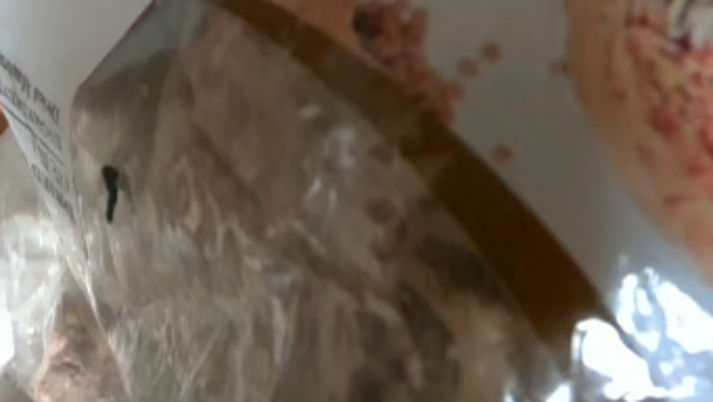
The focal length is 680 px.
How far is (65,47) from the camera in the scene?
85 mm

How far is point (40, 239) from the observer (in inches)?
3.70

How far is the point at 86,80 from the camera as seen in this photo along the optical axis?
0.085 m

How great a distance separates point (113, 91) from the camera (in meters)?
0.083

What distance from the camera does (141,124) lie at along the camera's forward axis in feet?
0.264

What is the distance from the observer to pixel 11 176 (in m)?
0.095

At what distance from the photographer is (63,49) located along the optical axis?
8.5cm

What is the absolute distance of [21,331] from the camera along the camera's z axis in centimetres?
9.7
